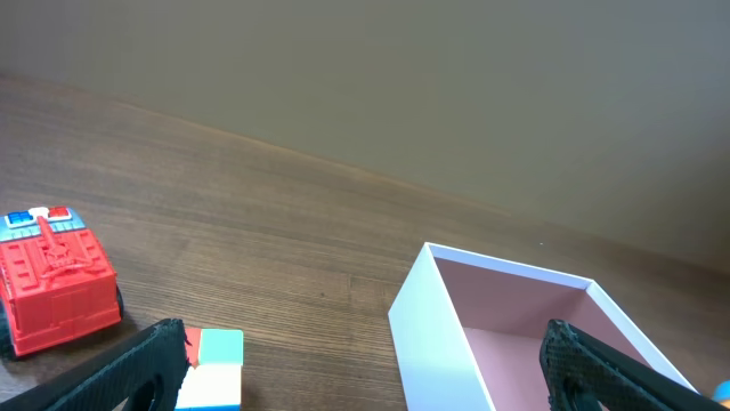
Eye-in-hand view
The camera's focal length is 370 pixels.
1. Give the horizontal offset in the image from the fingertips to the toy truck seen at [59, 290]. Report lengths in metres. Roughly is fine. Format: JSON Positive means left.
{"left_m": 0.17}
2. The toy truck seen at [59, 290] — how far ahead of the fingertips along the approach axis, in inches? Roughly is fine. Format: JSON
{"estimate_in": 3}
